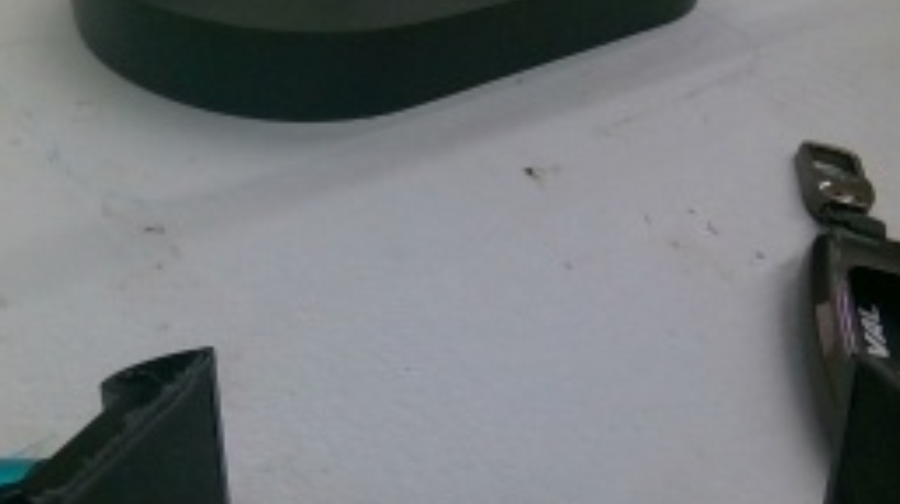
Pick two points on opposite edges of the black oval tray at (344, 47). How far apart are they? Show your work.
Actual size ≈ 22.4 cm
Edges: (78, 26), (653, 26)
Apparent size = 653 − 78 = 575 px
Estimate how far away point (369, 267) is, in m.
0.203
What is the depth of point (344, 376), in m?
0.177
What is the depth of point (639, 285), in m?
0.214
